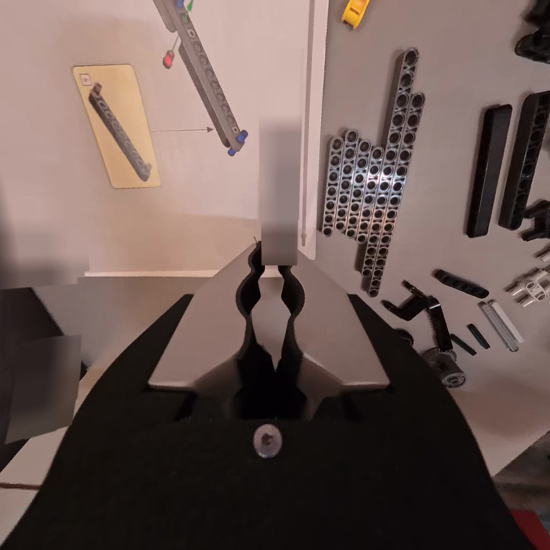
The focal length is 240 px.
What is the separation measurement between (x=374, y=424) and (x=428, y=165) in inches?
5.70

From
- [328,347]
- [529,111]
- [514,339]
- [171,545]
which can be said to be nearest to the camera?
[171,545]

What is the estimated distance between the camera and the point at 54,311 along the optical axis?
188 millimetres

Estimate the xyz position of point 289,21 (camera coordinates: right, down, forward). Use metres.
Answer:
(0.006, -0.113, 0.107)

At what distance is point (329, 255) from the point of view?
16.7 cm

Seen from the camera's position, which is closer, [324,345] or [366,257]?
[324,345]

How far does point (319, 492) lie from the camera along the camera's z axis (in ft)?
0.14

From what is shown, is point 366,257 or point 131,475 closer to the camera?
point 131,475

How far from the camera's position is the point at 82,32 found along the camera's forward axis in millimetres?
109

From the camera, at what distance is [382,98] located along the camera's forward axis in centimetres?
12.4

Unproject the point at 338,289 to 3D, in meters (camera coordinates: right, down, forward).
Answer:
(0.027, 0.006, 0.100)

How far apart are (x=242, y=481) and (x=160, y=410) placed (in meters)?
0.03

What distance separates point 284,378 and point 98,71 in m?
0.23

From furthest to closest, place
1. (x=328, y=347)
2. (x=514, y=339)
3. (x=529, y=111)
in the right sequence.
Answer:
(x=514, y=339) > (x=529, y=111) > (x=328, y=347)

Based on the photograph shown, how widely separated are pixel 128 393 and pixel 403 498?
0.06m

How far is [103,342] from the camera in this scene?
204 millimetres

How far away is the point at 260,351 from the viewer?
208 mm

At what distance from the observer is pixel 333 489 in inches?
1.72

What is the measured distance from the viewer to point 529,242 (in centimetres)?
16.2

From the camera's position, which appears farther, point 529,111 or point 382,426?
point 529,111

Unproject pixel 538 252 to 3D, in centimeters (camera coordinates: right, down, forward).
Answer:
(17.9, -1.5, 16.5)

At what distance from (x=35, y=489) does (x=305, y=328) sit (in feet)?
1.66

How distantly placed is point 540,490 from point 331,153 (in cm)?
310.5
